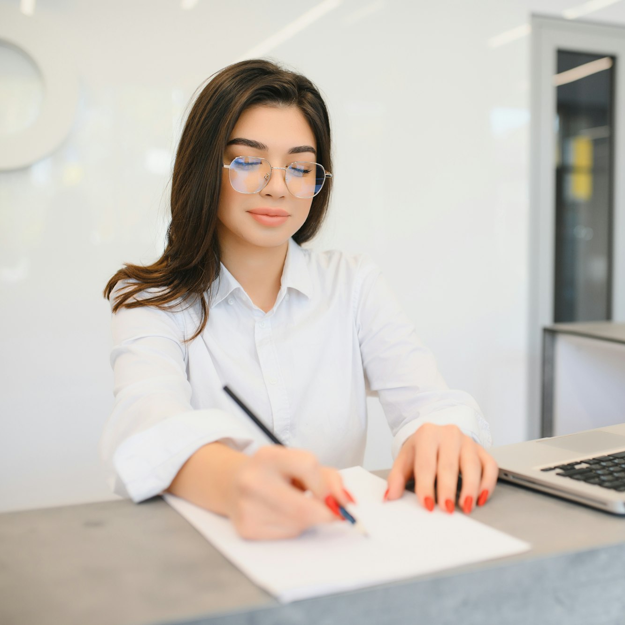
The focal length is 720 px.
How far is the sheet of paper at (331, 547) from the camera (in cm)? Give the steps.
Edge pixels: (164, 496), (528, 547)
Real span ≈ 35.1 cm
Span in pixels = √((528 − 164)² + (547 − 496)²) = 368 px
Depth = focal length × real span / span in pixels = 720 × 35.1 / 368 = 68.7 cm
